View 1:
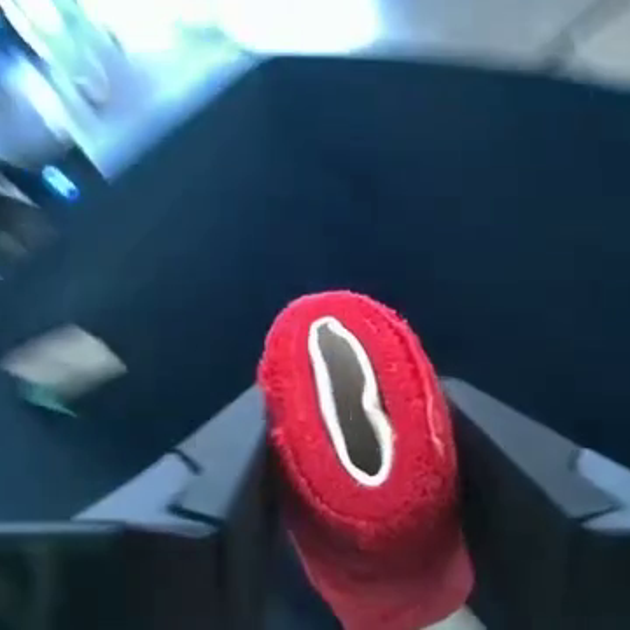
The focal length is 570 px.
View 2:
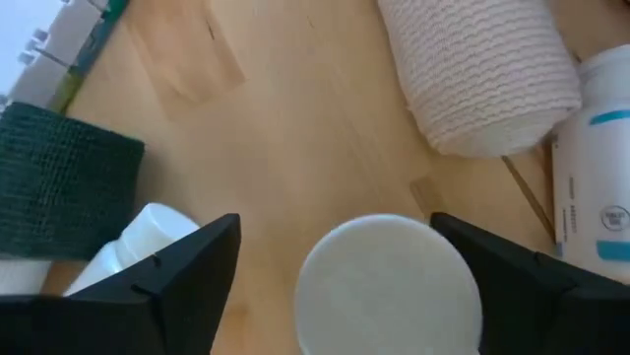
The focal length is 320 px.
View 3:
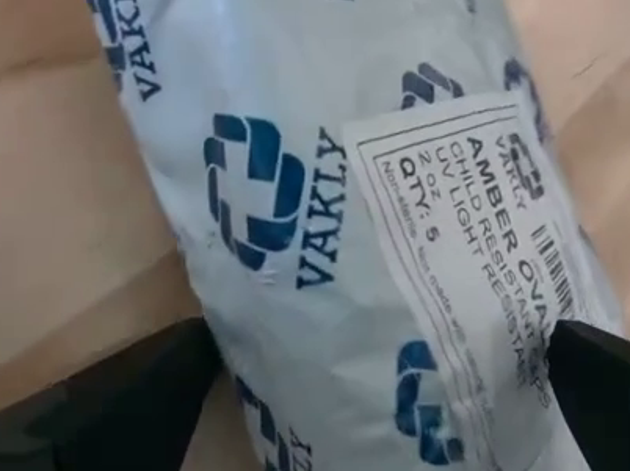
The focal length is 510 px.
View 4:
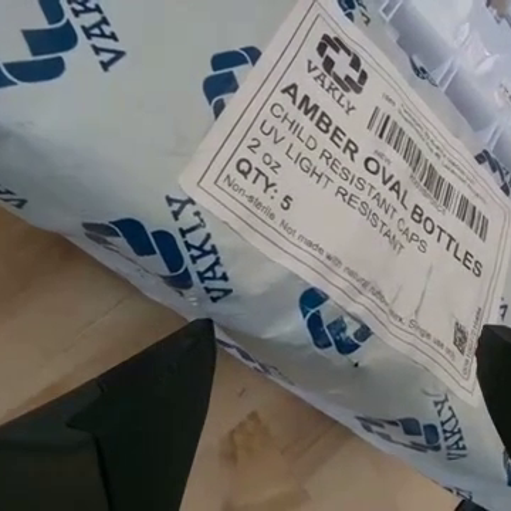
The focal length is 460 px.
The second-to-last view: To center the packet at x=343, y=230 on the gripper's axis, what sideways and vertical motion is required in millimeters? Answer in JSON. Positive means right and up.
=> {"right_mm": -8, "up_mm": 32}
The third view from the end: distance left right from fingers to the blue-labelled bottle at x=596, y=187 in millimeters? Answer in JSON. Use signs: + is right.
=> {"right_mm": 90}
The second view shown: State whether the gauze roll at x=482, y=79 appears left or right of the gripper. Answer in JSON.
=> {"estimate": "right"}
